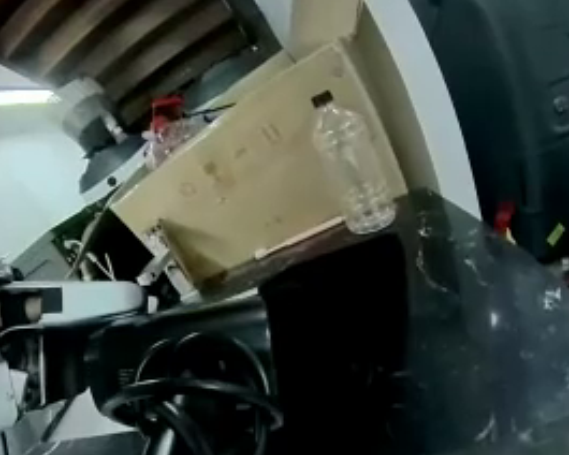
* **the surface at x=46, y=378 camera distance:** 18.1 cm
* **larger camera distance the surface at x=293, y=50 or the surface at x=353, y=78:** the surface at x=293, y=50
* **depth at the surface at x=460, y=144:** 81.9 cm
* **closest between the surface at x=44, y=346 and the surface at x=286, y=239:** the surface at x=44, y=346
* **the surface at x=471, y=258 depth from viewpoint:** 38.4 cm
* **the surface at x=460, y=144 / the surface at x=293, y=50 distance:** 50.7 cm
